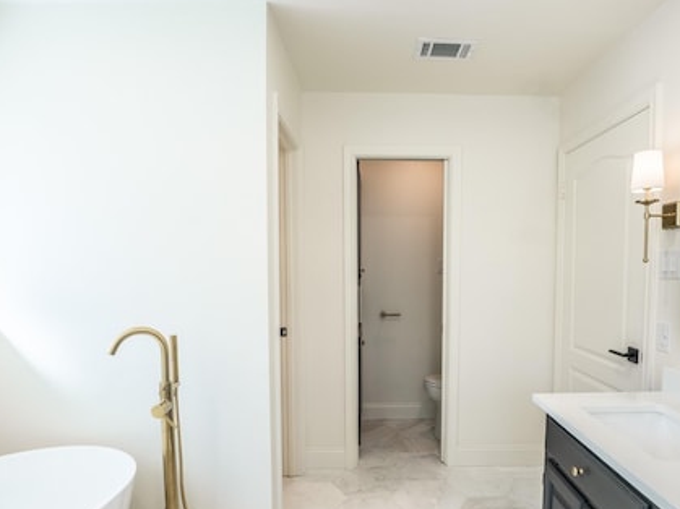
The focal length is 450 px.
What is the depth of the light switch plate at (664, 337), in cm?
187.4
